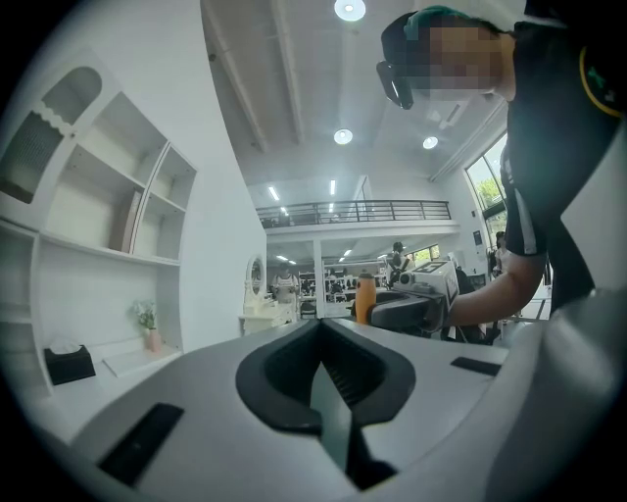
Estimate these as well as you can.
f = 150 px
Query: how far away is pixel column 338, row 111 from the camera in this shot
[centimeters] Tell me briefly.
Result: The z-distance from the camera to pixel column 338, row 111 is 343.3 cm.
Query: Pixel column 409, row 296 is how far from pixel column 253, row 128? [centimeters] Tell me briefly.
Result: The real-world distance between pixel column 253, row 128 and pixel column 409, row 296 is approximately 575.0 cm.
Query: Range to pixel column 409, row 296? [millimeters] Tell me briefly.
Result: The range from the camera to pixel column 409, row 296 is 204 mm.
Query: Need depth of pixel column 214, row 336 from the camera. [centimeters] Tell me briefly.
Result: In camera coordinates, pixel column 214, row 336 has a depth of 106.7 cm.
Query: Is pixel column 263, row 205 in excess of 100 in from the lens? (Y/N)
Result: Y
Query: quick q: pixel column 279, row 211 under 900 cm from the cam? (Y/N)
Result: Y
